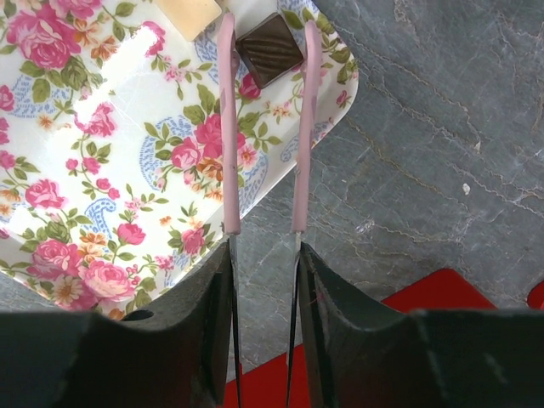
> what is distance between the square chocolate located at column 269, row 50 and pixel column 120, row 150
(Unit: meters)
0.094 meters.
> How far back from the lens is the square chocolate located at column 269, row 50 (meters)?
0.156 meters.
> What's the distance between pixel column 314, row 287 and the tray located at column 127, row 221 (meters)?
0.138 meters.
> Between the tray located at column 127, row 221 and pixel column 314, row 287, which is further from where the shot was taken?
The tray located at column 127, row 221.
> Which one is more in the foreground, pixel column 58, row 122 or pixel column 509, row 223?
Pixel column 58, row 122.
